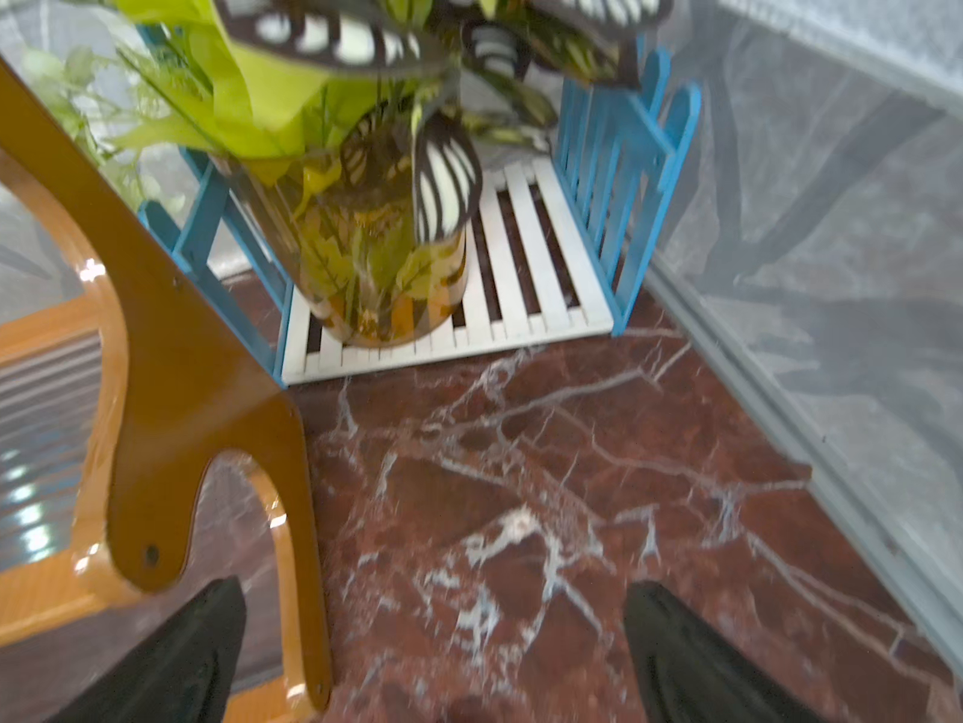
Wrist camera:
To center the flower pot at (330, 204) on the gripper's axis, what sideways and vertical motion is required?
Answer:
Left 6.2 cm and up 6.0 cm
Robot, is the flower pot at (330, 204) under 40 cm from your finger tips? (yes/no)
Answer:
Yes
